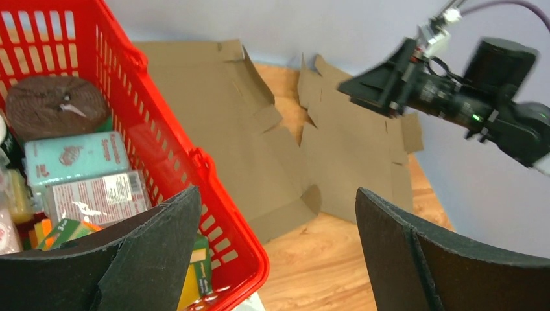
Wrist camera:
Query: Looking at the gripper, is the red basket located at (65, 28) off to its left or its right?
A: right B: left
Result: B
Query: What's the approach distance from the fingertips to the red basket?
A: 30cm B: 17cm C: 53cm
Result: A
